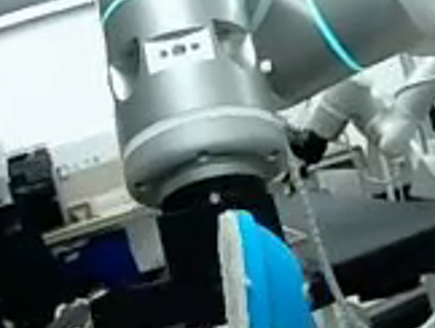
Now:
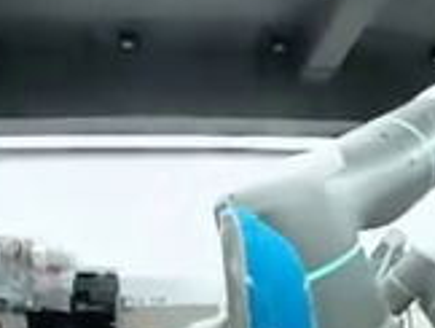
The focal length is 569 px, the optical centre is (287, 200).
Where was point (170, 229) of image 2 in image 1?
[85, 85]
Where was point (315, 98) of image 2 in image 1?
out of view
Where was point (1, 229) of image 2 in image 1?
out of view
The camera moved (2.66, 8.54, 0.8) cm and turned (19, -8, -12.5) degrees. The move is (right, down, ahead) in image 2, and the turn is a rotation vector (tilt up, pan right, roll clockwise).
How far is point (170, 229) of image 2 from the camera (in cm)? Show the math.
Same point in image 1: (85, 85)
Lens distortion: too large to triangulate
Depth by eye ≈ 487.2 cm
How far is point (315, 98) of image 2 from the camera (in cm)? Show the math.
Same point in image 1: out of view, so can't triangulate
Depth by eye ≈ 484.6 cm
